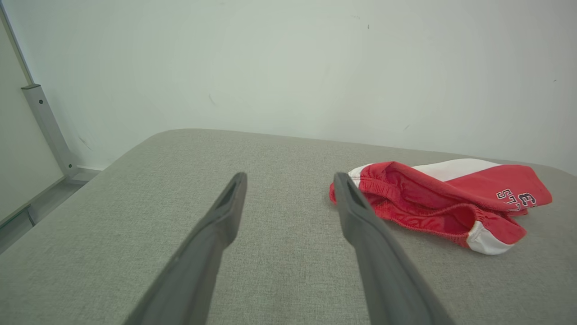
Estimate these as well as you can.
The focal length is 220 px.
Find the distance between the grey metal post near (45, 126) and the shorts near (433, 198). No need to be exact.
950 millimeters
Estimate the real-world distance between the surface at (281, 84) and the surface at (265, 215). No need to be exact.
417 millimeters
Depth to the surface at (344, 71), please. No need to be exact.
564 millimeters
From this vantage point, how far off is the shorts near (433, 198)? No need to be exact.
252 millimeters
what depth is the grey metal post near (45, 126) at
No need to be exact.
609 millimeters
